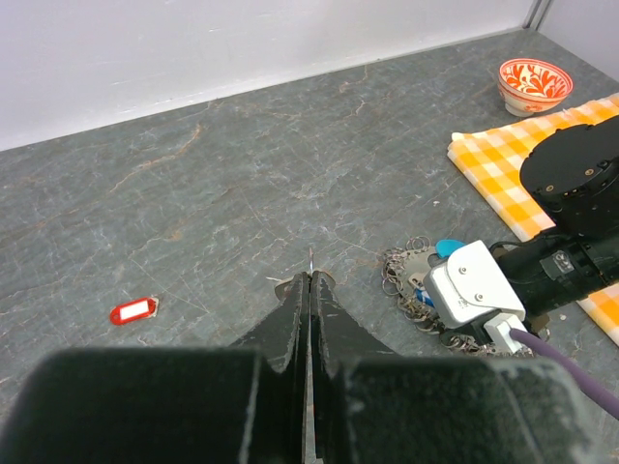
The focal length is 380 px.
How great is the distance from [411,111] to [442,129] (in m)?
0.062

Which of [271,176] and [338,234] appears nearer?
[338,234]

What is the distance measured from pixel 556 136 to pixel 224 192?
39.7 centimetres

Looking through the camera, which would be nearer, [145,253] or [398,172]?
[145,253]

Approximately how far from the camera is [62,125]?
0.598 m

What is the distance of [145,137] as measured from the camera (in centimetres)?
59.1

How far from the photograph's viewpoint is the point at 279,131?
23.78 inches

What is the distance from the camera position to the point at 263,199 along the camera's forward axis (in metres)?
0.520

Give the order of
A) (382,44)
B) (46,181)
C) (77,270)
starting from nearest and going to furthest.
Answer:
(77,270) < (46,181) < (382,44)

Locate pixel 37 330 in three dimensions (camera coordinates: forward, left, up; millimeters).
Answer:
(407, 301, -105)

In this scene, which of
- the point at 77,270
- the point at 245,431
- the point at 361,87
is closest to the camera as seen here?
the point at 245,431

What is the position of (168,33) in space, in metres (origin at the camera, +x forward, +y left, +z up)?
(0.572, 0.223, 0.305)

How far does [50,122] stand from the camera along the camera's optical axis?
0.591 metres

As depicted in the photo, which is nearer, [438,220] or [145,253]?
[145,253]

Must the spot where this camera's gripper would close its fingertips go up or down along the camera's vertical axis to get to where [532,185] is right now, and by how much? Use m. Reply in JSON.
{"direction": "up", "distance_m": 0.051}

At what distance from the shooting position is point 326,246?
1.561 feet

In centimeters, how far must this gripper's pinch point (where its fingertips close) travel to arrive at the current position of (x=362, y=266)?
31.7

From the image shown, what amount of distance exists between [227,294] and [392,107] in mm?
422

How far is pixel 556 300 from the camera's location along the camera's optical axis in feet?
0.916

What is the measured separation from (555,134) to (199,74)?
0.562 m

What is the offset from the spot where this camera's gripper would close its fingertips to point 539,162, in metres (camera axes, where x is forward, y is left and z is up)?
(0.107, -0.154, 0.067)

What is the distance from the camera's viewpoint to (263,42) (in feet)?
2.113

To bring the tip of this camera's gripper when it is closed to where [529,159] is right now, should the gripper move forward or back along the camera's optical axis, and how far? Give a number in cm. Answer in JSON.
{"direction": "forward", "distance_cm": 11.4}

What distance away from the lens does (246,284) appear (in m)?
0.442

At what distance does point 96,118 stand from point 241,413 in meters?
0.706

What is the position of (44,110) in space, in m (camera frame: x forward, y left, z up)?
(0.577, 0.416, 0.189)

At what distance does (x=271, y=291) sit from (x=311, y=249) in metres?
0.074
